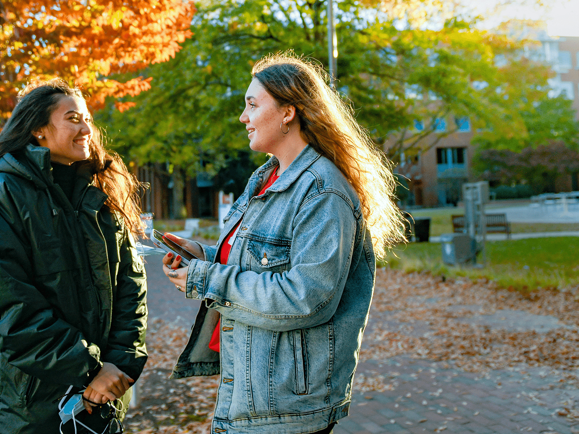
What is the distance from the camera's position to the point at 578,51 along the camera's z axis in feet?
197

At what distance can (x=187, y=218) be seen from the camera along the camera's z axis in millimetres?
38051

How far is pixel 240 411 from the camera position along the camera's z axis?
72.4 inches

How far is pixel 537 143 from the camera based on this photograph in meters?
42.8

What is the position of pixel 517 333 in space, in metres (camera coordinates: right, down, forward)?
(2.81, 1.44, 6.65)

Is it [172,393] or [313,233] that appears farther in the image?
[172,393]

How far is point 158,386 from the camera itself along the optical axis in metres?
5.14

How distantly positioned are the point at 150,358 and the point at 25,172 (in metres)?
4.39

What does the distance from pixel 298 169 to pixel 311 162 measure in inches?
2.1

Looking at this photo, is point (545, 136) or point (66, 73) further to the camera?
point (545, 136)

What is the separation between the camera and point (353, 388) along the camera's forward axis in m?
5.27

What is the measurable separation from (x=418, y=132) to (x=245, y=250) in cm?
2144

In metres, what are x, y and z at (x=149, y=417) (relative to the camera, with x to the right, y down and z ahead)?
(-1.10, 1.59, 4.43)

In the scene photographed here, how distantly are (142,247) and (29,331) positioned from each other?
0.58 metres

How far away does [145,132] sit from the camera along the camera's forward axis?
45.1 ft

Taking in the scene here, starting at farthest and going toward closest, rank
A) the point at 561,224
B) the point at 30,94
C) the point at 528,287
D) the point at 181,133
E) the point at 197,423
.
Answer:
1. the point at 561,224
2. the point at 181,133
3. the point at 528,287
4. the point at 197,423
5. the point at 30,94

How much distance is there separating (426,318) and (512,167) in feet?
130

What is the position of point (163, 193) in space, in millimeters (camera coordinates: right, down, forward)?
(-8734, -1604, 38770)

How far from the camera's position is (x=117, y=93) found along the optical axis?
6.09 meters

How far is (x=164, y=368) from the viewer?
5.73 metres

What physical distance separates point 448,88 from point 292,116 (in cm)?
1103

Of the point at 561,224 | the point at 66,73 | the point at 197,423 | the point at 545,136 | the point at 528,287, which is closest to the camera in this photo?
the point at 197,423

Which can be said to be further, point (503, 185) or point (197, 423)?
point (503, 185)
